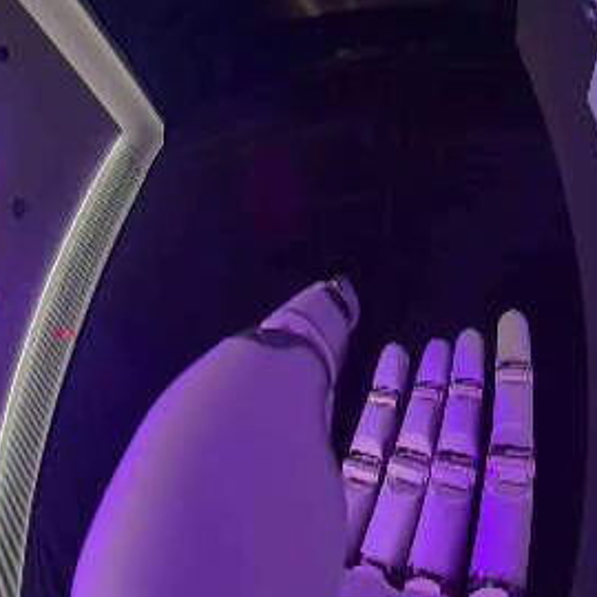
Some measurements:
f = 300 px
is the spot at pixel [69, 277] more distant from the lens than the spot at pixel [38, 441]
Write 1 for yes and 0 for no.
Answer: 1
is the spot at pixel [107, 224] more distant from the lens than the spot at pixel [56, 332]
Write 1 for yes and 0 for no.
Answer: 1
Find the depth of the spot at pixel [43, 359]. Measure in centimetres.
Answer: 106.2 cm
